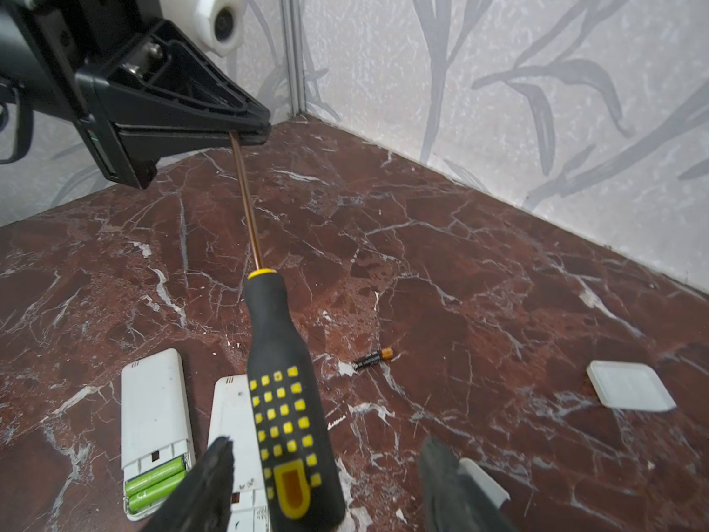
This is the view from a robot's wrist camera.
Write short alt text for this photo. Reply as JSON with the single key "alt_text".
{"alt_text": "A black robotic gripper holds a screwdriver by its shaft above a reddish-brown marbled surface with white plastic items and batteries on it."}
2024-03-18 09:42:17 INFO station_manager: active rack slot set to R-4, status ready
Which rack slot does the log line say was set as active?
R-4
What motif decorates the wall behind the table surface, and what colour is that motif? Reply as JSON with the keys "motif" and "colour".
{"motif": "leaves and stems", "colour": "grey"}
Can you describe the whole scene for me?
A black mechanical gripper at the upper left holds a screwdriver by its metal shaft, with the handle hanging toward the camera. Below it, white plastic devices, a loose battery and small white pieces lie on a reddish-brown marbled surface. Pale patterned walls meet in a corner behind, and blurry dark fingers show at the bottom edge.
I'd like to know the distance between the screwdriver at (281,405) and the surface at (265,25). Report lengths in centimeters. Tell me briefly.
Around 81.8 cm, point to point.
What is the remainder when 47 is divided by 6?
5
